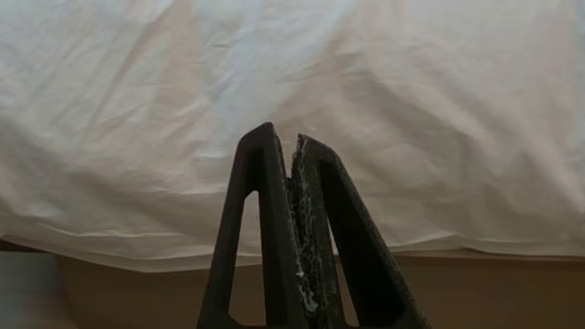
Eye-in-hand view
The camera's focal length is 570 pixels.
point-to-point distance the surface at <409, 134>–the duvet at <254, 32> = 15.0 cm
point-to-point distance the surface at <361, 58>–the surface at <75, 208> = 27.1 cm
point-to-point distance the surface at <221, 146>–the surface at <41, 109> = 14.7 cm
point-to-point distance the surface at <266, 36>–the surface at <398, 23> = 10.4 cm
